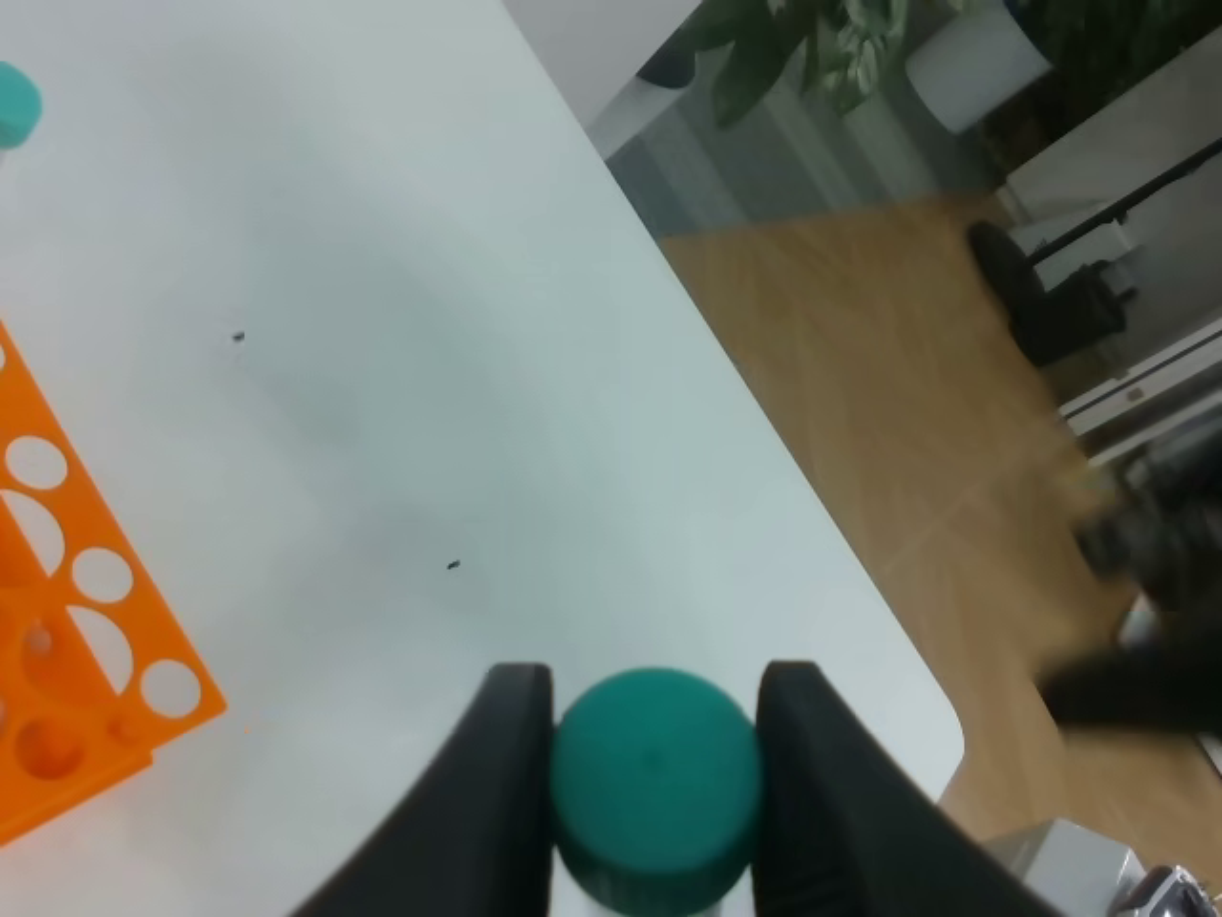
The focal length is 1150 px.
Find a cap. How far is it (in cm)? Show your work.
Pixel: (653, 774)
Edge pixels: (552, 792), (760, 792)
Size in pixels = 760 - 552 = 208 px
Actual size: about 1.9 cm
Depth = focal length * actual size / size in pixels = 1150 * 1.9 / 208 = 10.5 cm
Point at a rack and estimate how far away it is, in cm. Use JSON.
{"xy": [67, 640], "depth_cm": 32.4}
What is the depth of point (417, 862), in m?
0.084
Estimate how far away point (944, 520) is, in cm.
261.1
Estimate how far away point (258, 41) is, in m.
0.503
